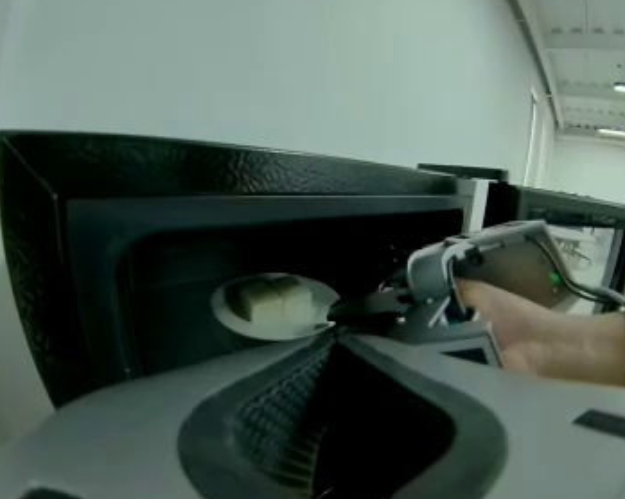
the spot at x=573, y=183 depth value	293.3 cm.
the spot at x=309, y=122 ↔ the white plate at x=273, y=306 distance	55.1 cm.
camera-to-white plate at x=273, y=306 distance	30.1 cm.
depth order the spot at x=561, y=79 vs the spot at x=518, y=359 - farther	The spot at x=561, y=79.
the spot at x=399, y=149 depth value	94.4 cm.
